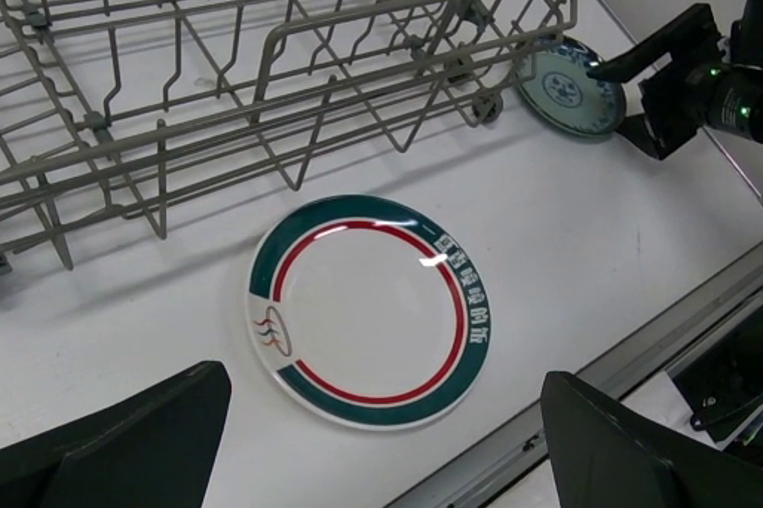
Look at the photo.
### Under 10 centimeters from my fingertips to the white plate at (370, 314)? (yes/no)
no

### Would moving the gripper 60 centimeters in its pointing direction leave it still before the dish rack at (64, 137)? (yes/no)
no

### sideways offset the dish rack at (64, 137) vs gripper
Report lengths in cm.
25 centimeters to the left

